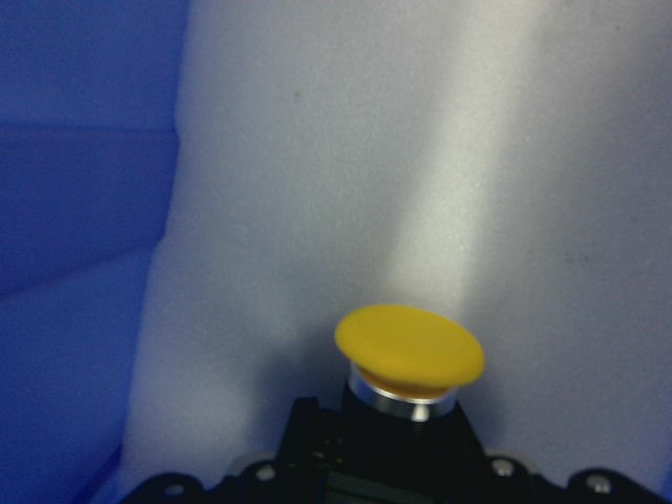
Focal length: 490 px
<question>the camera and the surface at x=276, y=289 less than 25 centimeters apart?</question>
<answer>yes</answer>
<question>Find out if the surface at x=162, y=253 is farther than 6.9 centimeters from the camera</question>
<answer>yes</answer>
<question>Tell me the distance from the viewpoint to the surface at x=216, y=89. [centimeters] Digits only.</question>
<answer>14.1</answer>
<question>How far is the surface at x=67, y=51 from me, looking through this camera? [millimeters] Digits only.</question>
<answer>93</answer>
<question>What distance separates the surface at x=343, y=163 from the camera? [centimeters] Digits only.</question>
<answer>14.4</answer>
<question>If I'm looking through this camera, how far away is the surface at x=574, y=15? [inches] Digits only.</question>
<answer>5.2</answer>
